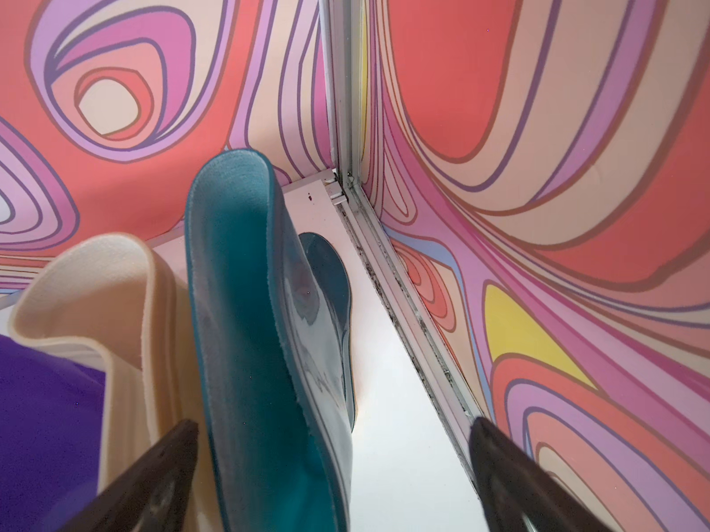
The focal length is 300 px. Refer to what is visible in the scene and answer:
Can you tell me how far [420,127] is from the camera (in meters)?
0.275

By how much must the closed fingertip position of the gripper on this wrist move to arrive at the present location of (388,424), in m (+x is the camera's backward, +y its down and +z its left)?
(-0.250, 0.118, -0.042)

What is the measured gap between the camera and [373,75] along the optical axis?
334mm

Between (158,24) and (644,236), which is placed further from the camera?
(158,24)

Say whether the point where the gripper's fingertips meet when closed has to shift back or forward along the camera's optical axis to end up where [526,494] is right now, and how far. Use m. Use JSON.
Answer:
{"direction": "back", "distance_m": 0.023}

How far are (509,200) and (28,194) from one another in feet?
1.696

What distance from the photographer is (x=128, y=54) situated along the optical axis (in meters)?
0.280

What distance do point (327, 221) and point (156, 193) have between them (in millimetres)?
246

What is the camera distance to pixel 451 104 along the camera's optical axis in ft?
0.725

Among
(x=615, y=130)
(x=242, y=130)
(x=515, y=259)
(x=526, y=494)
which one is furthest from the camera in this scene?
(x=242, y=130)

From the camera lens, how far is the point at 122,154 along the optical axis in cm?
34.8

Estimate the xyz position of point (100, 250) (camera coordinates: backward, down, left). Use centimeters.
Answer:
(-12.8, -0.7, 11.6)

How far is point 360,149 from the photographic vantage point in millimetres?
466

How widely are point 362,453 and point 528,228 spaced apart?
0.276 m

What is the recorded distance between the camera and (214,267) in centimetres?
13.1

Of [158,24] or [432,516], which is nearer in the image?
[158,24]

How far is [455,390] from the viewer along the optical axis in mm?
390

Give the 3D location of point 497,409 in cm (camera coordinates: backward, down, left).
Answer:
(-34.1, 14.8, -15.5)

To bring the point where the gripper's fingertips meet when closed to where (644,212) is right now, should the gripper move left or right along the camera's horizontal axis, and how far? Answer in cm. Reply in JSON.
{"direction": "right", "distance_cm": 12.3}

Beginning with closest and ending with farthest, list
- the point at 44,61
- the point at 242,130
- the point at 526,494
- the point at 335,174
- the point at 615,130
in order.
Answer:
the point at 526,494
the point at 615,130
the point at 44,61
the point at 242,130
the point at 335,174

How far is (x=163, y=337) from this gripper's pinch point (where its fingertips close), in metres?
0.076

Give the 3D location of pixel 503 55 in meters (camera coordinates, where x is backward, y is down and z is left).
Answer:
(-0.165, -0.105, -0.078)

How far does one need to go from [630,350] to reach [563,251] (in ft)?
0.175

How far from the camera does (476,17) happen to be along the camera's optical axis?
0.172 metres

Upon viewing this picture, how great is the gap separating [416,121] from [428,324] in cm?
25.7

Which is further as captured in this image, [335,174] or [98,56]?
[335,174]

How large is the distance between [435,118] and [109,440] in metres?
0.270
